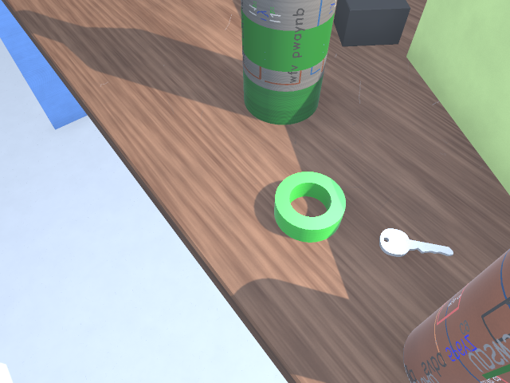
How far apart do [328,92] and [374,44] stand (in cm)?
10.3

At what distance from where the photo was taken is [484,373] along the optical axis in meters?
0.164

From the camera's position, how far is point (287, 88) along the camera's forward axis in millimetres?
327

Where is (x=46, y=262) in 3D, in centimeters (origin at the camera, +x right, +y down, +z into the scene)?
(-63.0, 21.3, 114.2)

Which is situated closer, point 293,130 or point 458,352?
point 458,352

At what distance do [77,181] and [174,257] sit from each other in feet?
1.556

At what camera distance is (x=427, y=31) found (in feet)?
1.254

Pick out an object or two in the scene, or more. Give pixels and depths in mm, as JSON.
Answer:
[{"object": "box", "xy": [370, 21], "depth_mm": 414}]

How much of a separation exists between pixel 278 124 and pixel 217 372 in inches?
31.82

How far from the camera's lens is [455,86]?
1.169 ft

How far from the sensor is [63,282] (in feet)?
3.622

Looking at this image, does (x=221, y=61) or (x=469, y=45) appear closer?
(x=469, y=45)

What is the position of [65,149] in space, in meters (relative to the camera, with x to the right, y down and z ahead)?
(-0.705, -0.156, 1.408)

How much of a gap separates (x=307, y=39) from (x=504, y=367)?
24.2 centimetres

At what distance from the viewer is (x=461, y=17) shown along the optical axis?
33.3cm

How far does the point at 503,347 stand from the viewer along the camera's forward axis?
0.146 metres

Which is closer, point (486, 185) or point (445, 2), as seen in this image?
point (486, 185)

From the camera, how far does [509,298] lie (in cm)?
13.7
